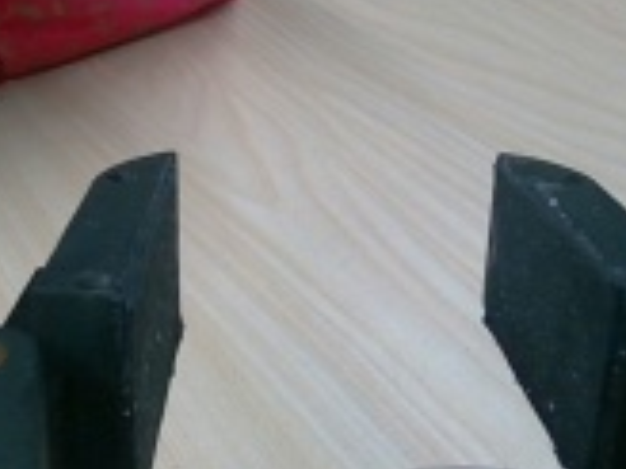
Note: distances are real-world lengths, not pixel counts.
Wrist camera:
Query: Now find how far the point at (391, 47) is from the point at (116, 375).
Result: 33.0 cm
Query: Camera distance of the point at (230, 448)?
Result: 25.6 cm
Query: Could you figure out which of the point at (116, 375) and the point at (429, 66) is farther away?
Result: The point at (429, 66)
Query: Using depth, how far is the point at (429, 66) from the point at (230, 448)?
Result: 19.6 cm
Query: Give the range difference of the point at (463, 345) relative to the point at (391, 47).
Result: -11.1 cm
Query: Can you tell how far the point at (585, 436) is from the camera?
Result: 8.1 cm
